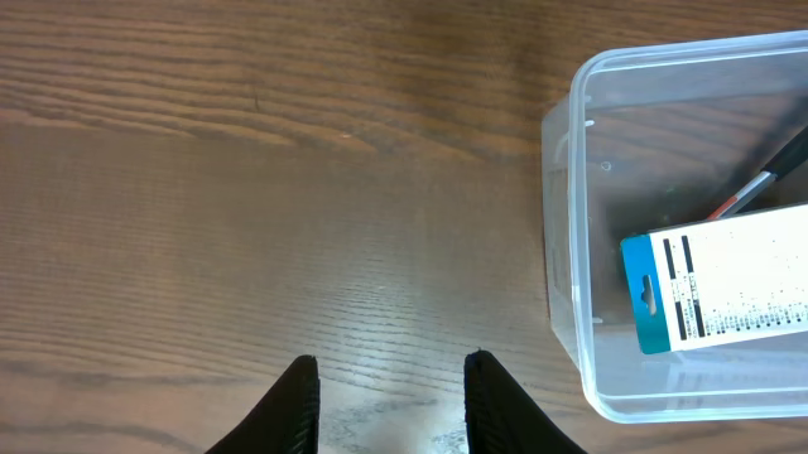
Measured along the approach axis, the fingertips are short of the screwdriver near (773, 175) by 20.1 cm.
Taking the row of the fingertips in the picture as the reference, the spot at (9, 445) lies below it.
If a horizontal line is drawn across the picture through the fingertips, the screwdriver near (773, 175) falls above it.
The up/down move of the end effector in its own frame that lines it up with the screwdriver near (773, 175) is 2.0 cm down.
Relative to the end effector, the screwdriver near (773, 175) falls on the right.
